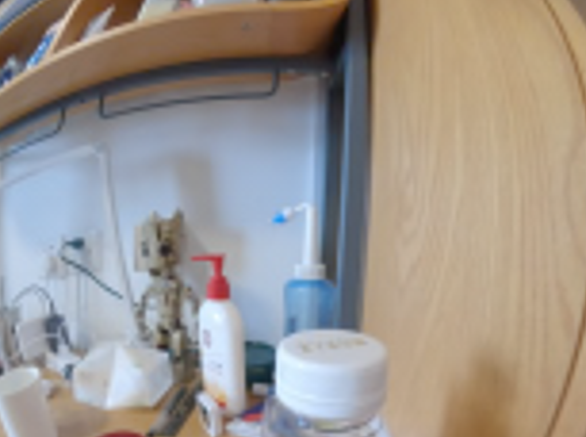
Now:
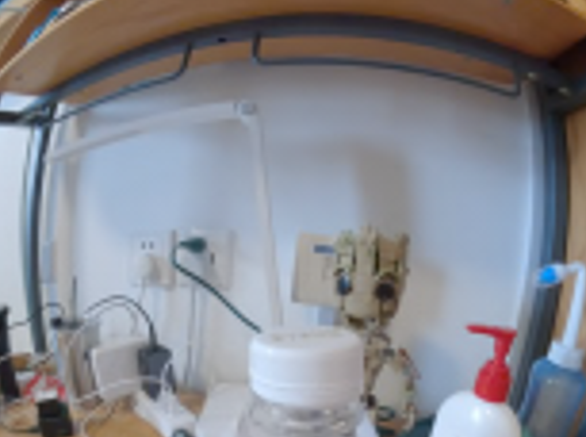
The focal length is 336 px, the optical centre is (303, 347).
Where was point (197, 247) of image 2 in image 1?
[78, 245]
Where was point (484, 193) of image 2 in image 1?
[271, 170]
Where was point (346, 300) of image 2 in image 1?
[147, 260]
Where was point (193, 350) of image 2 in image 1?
[81, 318]
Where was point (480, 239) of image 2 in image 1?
[269, 205]
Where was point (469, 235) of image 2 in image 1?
[259, 204]
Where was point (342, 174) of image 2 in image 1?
[166, 178]
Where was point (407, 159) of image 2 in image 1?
[210, 158]
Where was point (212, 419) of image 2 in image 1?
[91, 359]
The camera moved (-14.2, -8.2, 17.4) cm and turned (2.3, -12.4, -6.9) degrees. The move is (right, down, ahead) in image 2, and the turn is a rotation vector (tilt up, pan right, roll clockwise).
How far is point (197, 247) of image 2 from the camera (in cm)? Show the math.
Match in image 1: (78, 245)
Lens distortion: too large to triangulate
Depth by eye ≈ 42.5 cm
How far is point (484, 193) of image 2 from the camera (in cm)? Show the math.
Match in image 1: (271, 170)
Lens distortion: too large to triangulate
Depth by eye ≈ 35.7 cm
